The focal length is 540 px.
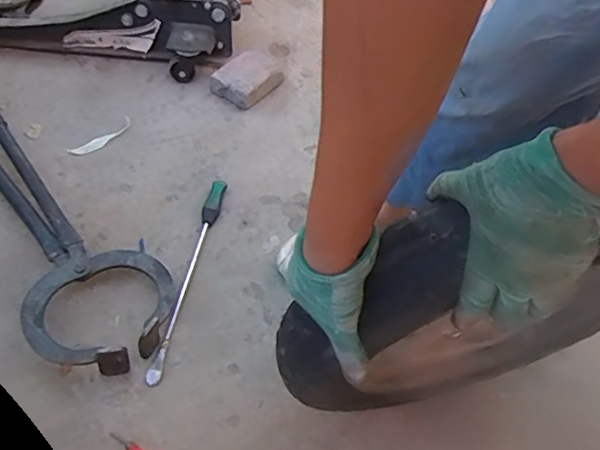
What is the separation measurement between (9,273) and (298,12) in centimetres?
94.9

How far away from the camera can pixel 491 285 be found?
0.398 meters

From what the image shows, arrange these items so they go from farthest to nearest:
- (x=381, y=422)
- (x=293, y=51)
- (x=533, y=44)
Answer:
(x=293, y=51) → (x=381, y=422) → (x=533, y=44)

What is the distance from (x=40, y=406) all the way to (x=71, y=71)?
0.735m

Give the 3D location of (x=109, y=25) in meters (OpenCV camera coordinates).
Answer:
(-0.402, -0.422, 1.139)

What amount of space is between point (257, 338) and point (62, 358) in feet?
0.892

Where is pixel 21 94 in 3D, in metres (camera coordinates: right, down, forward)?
(-0.561, -0.263, 1.082)

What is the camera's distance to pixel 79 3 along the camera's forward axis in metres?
1.171

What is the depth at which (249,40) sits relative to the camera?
1.288 metres

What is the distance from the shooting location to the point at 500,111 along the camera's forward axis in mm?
578

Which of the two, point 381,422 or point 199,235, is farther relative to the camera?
point 199,235

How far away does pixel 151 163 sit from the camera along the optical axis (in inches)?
40.23

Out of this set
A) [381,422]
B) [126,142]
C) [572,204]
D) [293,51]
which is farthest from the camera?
[293,51]

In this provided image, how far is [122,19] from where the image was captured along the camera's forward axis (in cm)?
112.7

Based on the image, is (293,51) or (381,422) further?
(293,51)

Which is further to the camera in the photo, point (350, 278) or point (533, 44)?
point (533, 44)

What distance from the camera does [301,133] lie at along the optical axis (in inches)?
42.79

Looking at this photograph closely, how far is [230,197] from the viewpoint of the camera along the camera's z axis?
0.984 metres

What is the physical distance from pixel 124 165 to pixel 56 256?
25.4 centimetres

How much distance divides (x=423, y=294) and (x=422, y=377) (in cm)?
29.1

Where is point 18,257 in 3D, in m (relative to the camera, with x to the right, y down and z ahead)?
(-0.447, 0.051, 0.854)

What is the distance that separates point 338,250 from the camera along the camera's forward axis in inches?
15.60

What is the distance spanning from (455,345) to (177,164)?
0.613 metres
